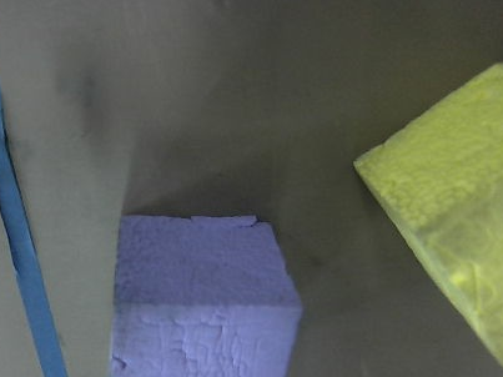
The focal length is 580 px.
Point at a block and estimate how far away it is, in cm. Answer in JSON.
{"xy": [206, 300], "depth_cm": 16.9}
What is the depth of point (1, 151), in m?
0.207
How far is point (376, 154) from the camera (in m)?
0.205
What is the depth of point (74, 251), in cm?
22.5
